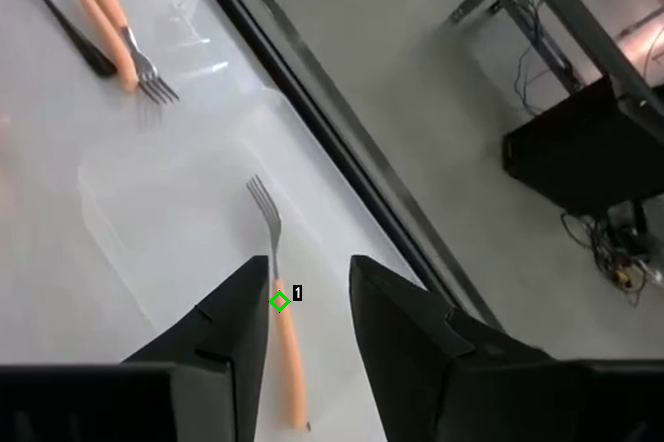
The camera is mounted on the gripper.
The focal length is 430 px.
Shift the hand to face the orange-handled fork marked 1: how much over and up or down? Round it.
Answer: Left 1 centimetre; down 14 centimetres
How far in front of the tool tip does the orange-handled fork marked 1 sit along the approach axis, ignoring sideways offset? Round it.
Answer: About 20 centimetres
